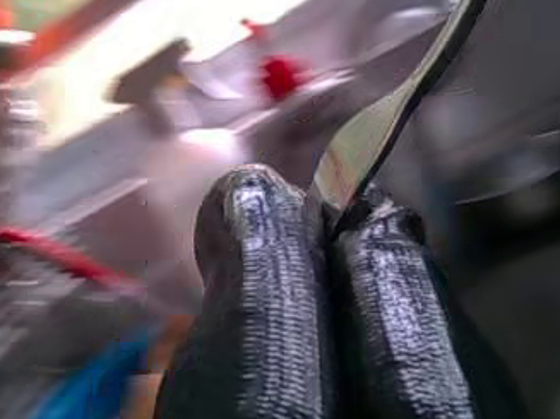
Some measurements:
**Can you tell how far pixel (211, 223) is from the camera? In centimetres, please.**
8.4 cm

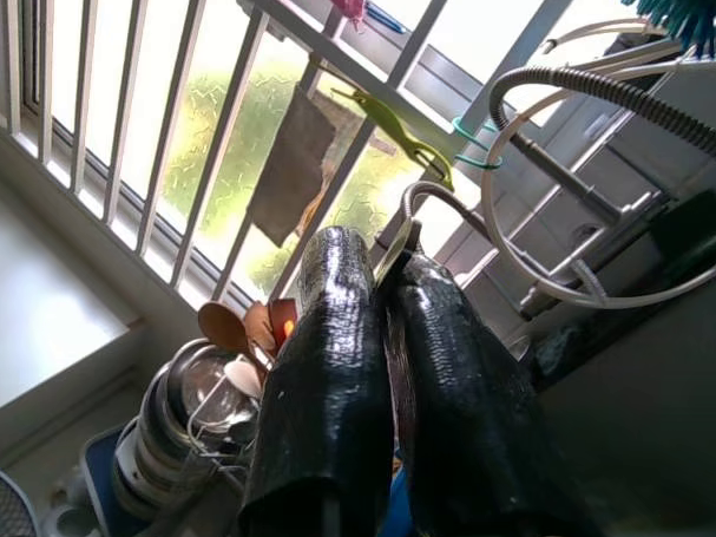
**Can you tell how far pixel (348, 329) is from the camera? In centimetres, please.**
6.5 cm

